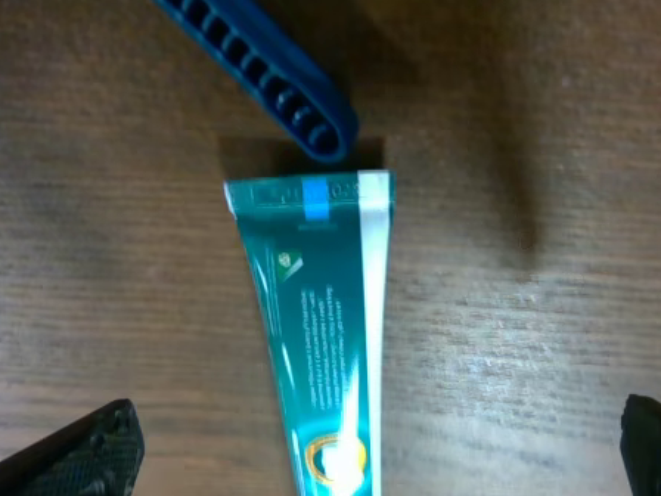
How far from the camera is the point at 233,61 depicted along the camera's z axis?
0.090 m

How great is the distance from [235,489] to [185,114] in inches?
4.36

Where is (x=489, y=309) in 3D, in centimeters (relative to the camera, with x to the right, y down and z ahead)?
(4.1, 1.6, 11.9)

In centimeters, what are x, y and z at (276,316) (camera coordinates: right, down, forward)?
(-1.2, 1.5, 10.7)

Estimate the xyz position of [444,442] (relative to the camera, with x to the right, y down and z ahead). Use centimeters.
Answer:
(3.4, 5.7, 13.7)

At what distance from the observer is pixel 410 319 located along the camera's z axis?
0.121 metres

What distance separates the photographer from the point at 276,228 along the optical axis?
4.07 inches

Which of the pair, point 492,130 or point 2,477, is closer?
point 2,477

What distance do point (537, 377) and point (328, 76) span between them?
0.095 metres

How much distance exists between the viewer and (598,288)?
0.378 feet

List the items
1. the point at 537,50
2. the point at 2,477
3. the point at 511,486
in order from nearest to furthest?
1. the point at 2,477
2. the point at 537,50
3. the point at 511,486

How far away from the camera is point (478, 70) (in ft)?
0.318

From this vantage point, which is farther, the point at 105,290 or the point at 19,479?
the point at 105,290

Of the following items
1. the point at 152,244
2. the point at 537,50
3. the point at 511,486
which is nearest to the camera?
the point at 537,50

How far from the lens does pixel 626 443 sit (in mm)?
89

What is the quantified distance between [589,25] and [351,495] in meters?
0.121

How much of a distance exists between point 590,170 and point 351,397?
0.248 ft

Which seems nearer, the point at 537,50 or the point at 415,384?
the point at 537,50

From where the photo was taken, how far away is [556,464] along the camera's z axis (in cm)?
13.9

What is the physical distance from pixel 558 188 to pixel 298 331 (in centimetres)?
6.7

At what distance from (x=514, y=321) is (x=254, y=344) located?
0.067 m

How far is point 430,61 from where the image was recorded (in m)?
0.097

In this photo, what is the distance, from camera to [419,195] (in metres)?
0.108
